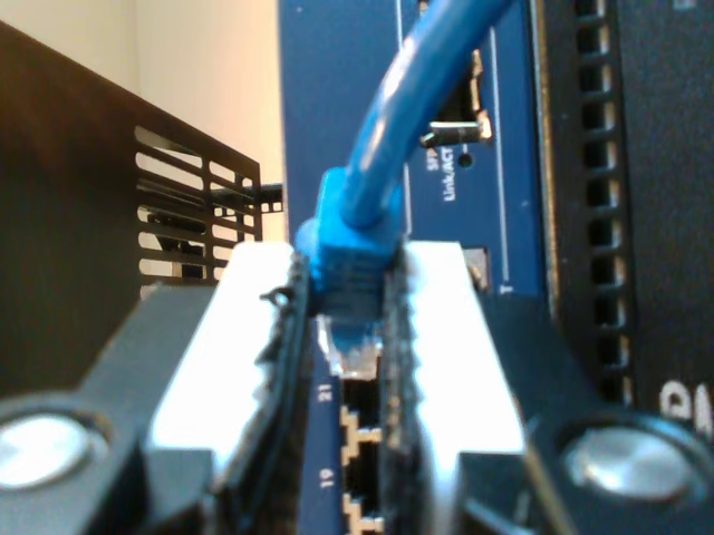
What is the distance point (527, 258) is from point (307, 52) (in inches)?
2.07

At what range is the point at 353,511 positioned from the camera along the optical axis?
0.376ft

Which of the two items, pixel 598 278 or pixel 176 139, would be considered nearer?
pixel 598 278

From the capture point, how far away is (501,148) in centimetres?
11.3

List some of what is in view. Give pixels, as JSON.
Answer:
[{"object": "cable", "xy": [386, 166]}]

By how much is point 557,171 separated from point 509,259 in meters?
0.018

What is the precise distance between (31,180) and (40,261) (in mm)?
34

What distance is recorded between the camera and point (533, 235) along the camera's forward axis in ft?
0.364

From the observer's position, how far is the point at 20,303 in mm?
274

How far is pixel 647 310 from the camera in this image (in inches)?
3.81

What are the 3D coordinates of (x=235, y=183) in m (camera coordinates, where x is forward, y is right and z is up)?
(0.512, -0.098, 0.062)

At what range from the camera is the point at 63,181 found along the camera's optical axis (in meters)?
0.305

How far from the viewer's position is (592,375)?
0.098 m

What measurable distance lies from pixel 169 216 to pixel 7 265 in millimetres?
140

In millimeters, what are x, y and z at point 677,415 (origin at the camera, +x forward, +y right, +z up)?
(95, 43, -21)

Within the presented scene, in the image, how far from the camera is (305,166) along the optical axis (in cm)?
12.0

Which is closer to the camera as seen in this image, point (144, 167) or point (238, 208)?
point (144, 167)

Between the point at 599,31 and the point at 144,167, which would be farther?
the point at 144,167
